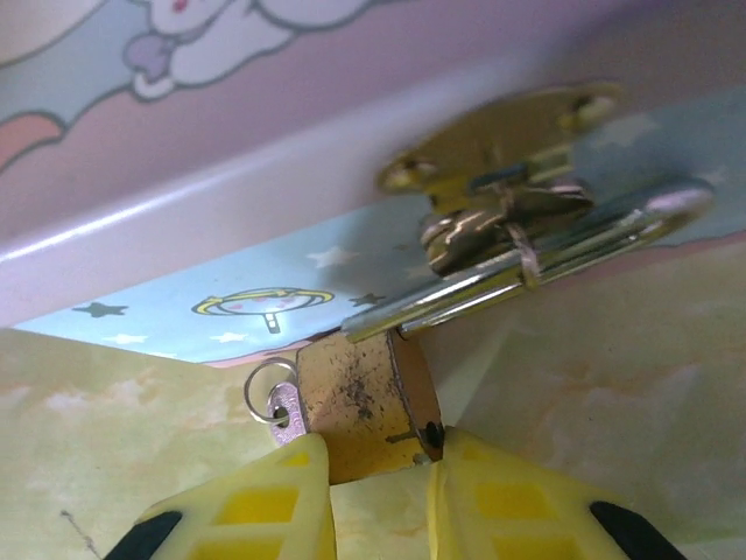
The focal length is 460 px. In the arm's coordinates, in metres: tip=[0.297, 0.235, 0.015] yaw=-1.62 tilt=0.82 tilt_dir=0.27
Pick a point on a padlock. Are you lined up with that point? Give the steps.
Padlock: pixel (367, 403)
Going straight down, the gripper lands at: (384, 458)
Gap right in the image ~ 0.001 m
Gap up in the image ~ 0.010 m
Image right, in the arm's axes = (cos(yaw), sin(yaw)) = (cos(-1.62), sin(-1.62)) = (-0.049, -0.999)
Image up, in the arm's axes = (-sin(yaw), cos(yaw)) = (0.999, -0.049)
Move = gap right * image right + gap up * image up = 0.001 * (-0.049, -0.999) + 0.010 * (0.999, -0.049) = (0.010, -0.001) m
Goal = tip + move = (0.297, 0.235) + (0.010, -0.001) = (0.307, 0.234) m
Distance to move = sqrt(0.010**2 + (-0.001)**2) = 0.010 m
Lined up (within 0.02 m)? 0.010 < 0.02, so yes
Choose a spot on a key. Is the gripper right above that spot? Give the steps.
Key: pixel (278, 408)
Going straight down, the gripper lands at: (384, 458)
Gap right in the image ~ -0.030 m
Gap up in the image ~ 0.012 m
Image right, in the arm's axes = (cos(yaw), sin(yaw)) = (cos(-1.62), sin(-1.62)) = (-0.049, -0.999)
Image up, in the arm's axes = (-sin(yaw), cos(yaw)) = (0.999, -0.049)
Move = gap right * image right + gap up * image up = -0.030 * (-0.049, -0.999) + 0.012 * (0.999, -0.049) = (0.013, 0.029) m
Goal = tip + move = (0.297, 0.235) + (0.013, 0.029) = (0.310, 0.264) m
Distance to move = sqrt(0.013**2 + 0.029**2) = 0.032 m
Lined up (within 0.02 m)? 0.032 >= 0.02, so no
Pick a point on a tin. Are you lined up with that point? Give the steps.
Tin: pixel (153, 308)
Going straight down, the gripper lands at: (384, 458)
Gap right in the image ~ -0.024 m
Gap up in the image ~ 0.024 m
Image right, in the arm's axes = (cos(yaw), sin(yaw)) = (cos(-1.62), sin(-1.62)) = (-0.049, -0.999)
Image up, in the arm's axes = (-sin(yaw), cos(yaw)) = (0.999, -0.049)
Move = gap right * image right + gap up * image up = -0.024 * (-0.049, -0.999) + 0.024 * (0.999, -0.049) = (0.025, 0.023) m
Goal = tip + move = (0.297, 0.235) + (0.025, 0.023) = (0.322, 0.258) m
Distance to move = sqrt(0.025**2 + 0.023**2) = 0.034 m
Lined up (within 0.02 m)? 0.034 >= 0.02, so no
